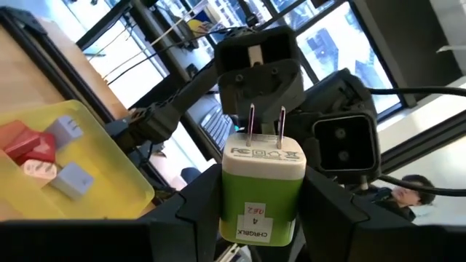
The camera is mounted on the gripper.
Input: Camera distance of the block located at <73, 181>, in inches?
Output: The camera is 16.1 in from the block located at <73, 181>.
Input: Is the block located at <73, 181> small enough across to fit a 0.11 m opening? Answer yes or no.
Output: Yes
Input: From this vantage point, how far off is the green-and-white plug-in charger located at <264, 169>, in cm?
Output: The camera is 8.7 cm from the green-and-white plug-in charger located at <264, 169>.
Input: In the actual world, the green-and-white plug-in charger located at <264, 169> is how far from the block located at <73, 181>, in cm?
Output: It's about 44.2 cm.
